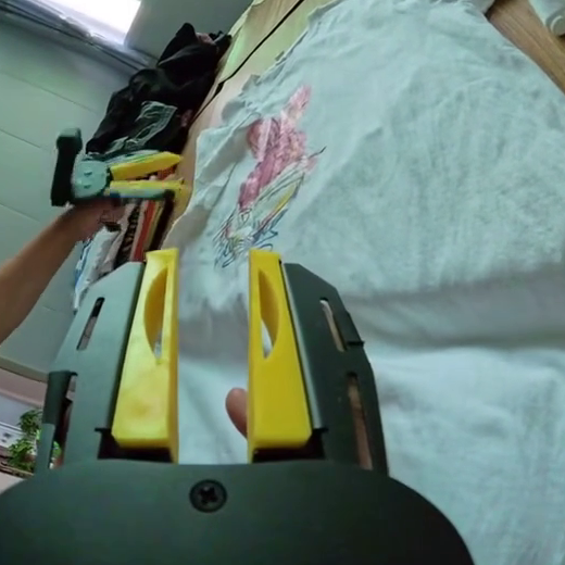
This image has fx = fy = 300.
Prompt: the depth at pixel (x=472, y=121)?
Response: 15.6 cm.

Prompt: distance camera pixel (x=184, y=112)
Response: 100.8 cm.

Prompt: What is the distance between the camera and pixel (x=130, y=24)?
Response: 190.1 cm.

